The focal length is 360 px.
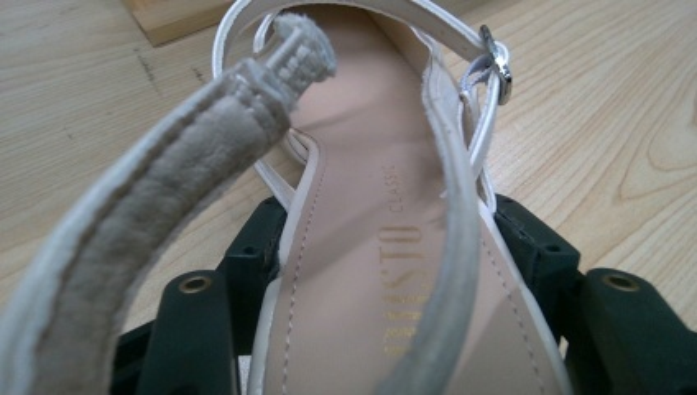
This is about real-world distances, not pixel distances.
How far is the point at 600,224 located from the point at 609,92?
84 mm

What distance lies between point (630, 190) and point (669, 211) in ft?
0.053

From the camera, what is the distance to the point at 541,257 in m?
0.077

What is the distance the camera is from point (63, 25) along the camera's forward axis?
0.648ft

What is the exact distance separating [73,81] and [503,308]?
8.39 inches

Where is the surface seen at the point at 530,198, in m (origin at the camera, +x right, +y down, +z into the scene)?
(0.076, 0.000, 0.149)

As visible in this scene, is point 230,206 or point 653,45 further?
point 653,45

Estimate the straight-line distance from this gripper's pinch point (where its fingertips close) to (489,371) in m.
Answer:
0.059

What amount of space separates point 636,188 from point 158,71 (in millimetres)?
233

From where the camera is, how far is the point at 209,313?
0.061 m

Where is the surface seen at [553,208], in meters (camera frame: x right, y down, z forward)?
(0.085, 0.004, 0.147)

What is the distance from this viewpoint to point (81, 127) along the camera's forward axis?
0.527ft

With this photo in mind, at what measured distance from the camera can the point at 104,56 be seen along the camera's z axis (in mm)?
186

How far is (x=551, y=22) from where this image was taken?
217mm

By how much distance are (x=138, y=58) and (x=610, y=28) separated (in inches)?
10.75

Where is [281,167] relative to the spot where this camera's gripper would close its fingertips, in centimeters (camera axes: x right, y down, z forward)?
(-3.7, -2.0, 3.2)

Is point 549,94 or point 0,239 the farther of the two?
point 549,94

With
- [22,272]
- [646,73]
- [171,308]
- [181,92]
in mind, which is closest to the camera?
[171,308]

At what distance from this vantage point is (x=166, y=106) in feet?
0.555

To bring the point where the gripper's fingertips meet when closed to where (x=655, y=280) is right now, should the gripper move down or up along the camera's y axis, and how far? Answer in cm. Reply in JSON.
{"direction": "down", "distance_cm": 2.4}

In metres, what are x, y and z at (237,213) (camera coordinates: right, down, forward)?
(-0.044, 0.006, 0.140)

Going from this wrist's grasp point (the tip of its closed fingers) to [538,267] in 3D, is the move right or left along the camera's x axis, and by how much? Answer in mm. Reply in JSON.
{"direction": "right", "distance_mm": 32}

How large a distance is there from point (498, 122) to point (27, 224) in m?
0.204

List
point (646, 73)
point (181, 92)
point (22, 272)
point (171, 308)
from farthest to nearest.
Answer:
point (646, 73), point (181, 92), point (22, 272), point (171, 308)

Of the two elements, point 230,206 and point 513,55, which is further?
point 513,55

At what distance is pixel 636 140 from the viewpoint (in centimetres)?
16.9

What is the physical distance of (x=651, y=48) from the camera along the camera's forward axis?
0.677 ft
